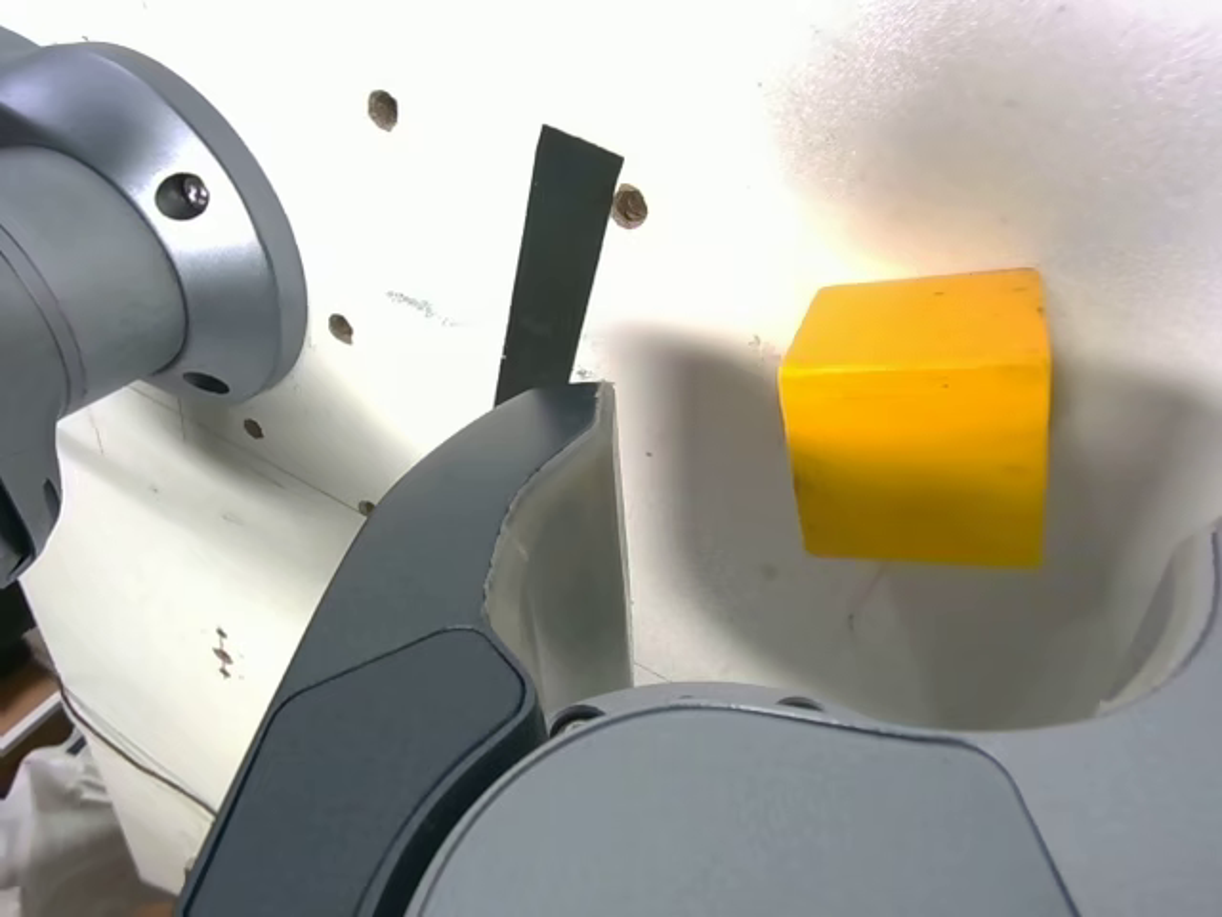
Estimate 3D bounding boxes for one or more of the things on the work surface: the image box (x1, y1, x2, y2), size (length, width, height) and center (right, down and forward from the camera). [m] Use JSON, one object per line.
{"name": "yellow cube", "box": [779, 269, 1050, 567], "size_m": [0.040, 0.039, 0.040], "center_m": [0.058, -0.009, 0.139]}

